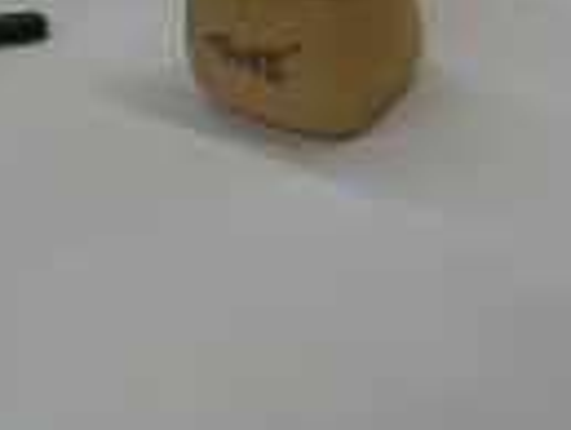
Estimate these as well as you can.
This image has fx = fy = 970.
> Distance of the surface at 546,179 relative to the surface at 555,405? In meters, please.
roughly 0.087 metres
> Distance of the surface at 431,166 relative to the surface at 497,232? In meters, please.
roughly 0.037 metres
> Distance of the surface at 338,157 relative to the surface at 413,170? In meters, please.
roughly 0.026 metres
